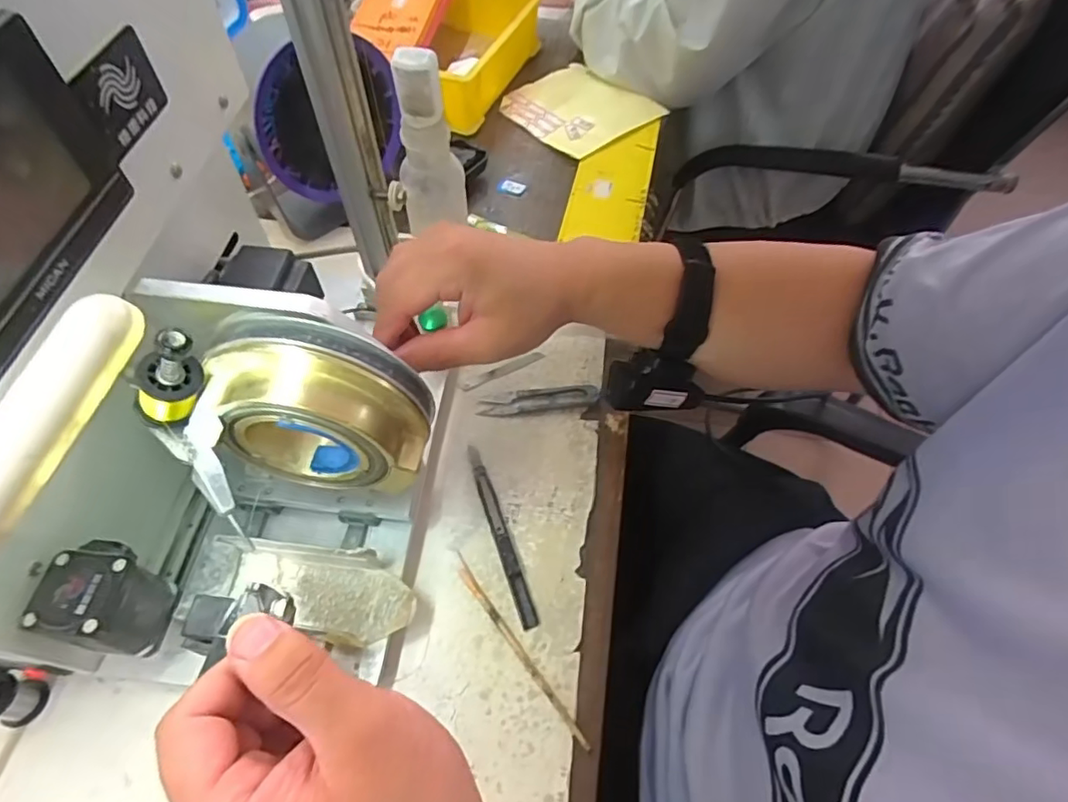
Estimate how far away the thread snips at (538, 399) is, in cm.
50.0
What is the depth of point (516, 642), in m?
0.394
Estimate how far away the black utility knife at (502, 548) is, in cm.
43.7
